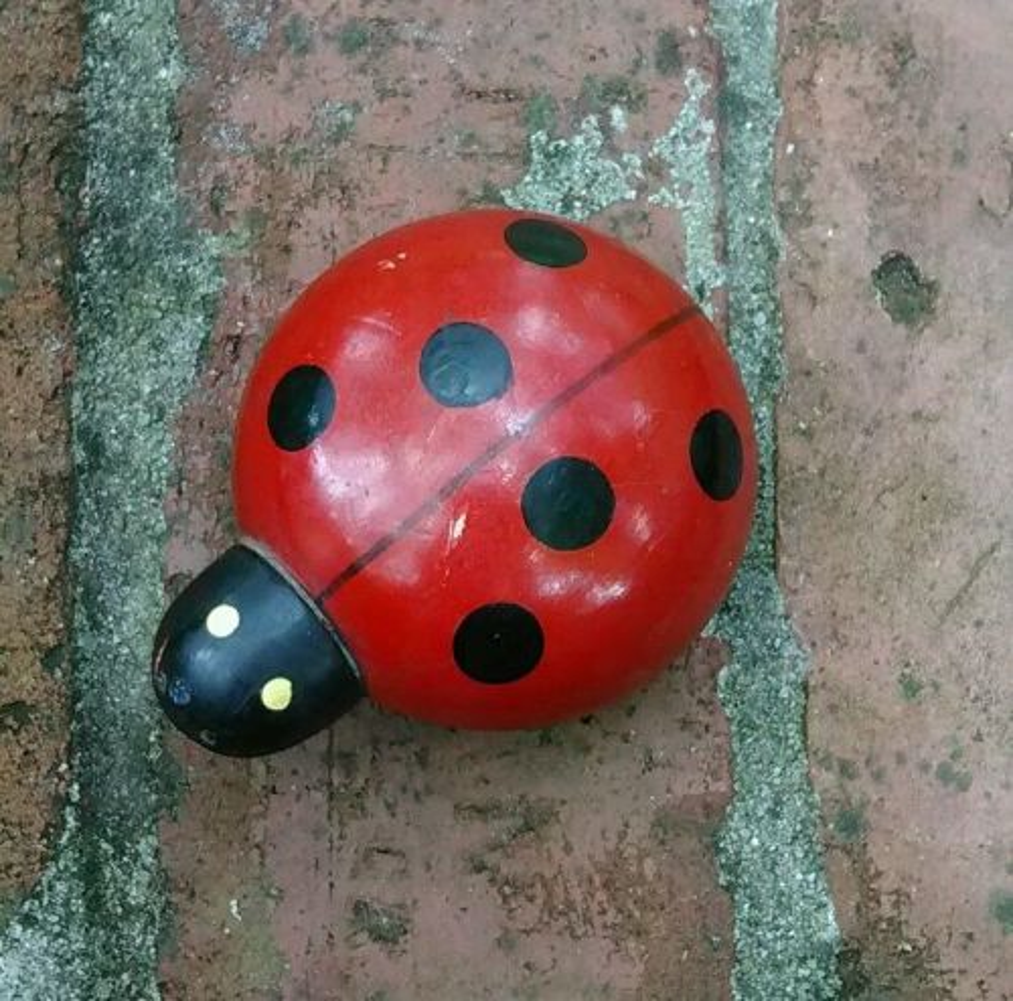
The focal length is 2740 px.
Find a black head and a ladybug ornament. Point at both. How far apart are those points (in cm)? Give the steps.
Black head: at (250, 661), depth ≈ 39.6 cm
Ladybug ornament: at (469, 491), depth ≈ 38.1 cm
Gap across the image ≈ 4.0 cm
Depth gap = 39.6 - 38.1 = 1.5 cm
Total distance = sqrt(gap across the image^2 + depth gap^2) = sqrt(4.0^2 + 1.5^2) = 4.3 cm
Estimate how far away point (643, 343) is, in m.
0.392
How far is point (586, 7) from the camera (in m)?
0.441
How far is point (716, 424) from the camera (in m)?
0.397
